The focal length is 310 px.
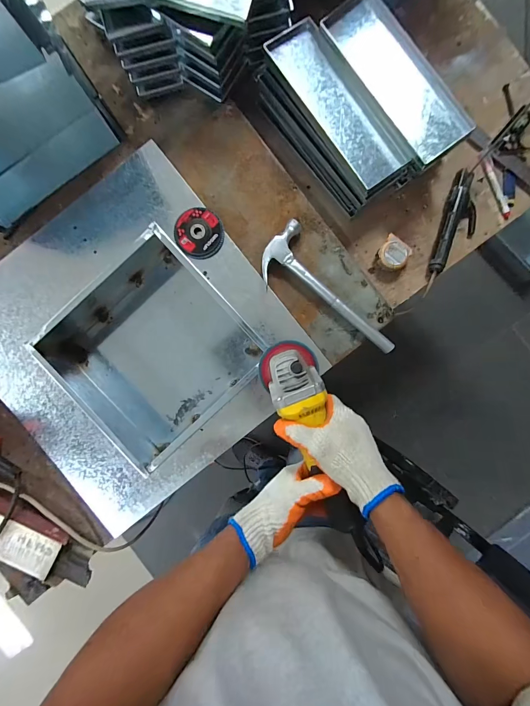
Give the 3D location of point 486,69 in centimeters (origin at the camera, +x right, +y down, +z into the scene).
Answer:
(42.9, -55.0, 60.6)

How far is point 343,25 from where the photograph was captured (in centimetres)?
56.7

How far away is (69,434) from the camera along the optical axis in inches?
24.66

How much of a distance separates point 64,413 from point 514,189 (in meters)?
1.003

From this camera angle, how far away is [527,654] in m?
0.278

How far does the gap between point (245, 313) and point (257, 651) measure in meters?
0.484

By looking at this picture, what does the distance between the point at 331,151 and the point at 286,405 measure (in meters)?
0.457

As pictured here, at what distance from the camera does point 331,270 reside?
0.617 metres

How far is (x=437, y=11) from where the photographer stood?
0.654 m

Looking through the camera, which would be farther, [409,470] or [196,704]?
[409,470]

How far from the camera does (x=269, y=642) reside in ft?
0.967

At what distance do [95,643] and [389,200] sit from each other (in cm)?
78.9

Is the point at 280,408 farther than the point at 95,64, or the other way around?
the point at 95,64

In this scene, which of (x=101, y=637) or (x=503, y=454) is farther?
(x=503, y=454)

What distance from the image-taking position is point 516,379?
144.6 cm

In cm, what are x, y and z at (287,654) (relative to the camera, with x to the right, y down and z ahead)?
(2.0, 27.0, 27.9)

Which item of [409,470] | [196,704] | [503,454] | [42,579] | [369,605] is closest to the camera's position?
[196,704]

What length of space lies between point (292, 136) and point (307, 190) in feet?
0.326

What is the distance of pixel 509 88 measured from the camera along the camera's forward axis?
0.644m

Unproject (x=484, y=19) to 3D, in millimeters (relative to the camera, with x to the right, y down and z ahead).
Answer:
(446, -680, 635)

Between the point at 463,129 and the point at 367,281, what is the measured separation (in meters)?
0.279

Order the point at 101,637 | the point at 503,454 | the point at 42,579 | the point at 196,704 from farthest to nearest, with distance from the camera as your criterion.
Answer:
the point at 503,454 > the point at 42,579 > the point at 101,637 > the point at 196,704

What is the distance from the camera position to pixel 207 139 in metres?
0.603
